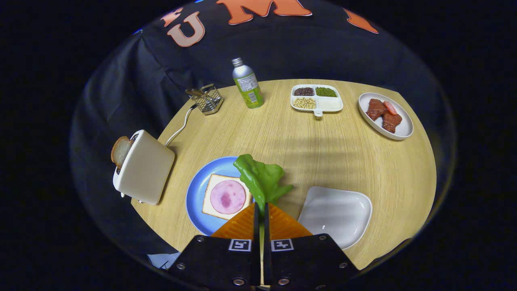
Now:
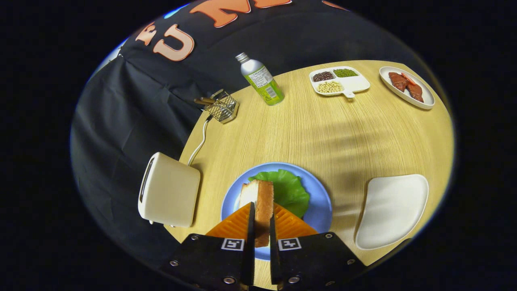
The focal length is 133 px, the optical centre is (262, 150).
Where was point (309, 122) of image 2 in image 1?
[276, 129]
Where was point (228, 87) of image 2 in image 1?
[218, 80]
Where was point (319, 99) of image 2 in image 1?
[292, 112]
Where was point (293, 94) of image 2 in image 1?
[271, 103]
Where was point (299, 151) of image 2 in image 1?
[260, 152]
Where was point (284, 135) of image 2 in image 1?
[252, 136]
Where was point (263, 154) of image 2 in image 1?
[231, 149]
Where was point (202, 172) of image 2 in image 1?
[176, 155]
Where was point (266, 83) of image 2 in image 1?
[250, 88]
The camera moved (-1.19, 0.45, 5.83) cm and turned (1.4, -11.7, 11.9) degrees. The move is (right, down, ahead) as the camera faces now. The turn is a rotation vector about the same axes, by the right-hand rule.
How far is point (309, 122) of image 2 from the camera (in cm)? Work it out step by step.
In image 1: (276, 129)
Lens distortion: too large to triangulate
Depth: about 27.7 cm
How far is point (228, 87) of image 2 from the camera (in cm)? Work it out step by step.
In image 1: (218, 80)
Lens distortion: too large to triangulate
Depth: about 75.0 cm
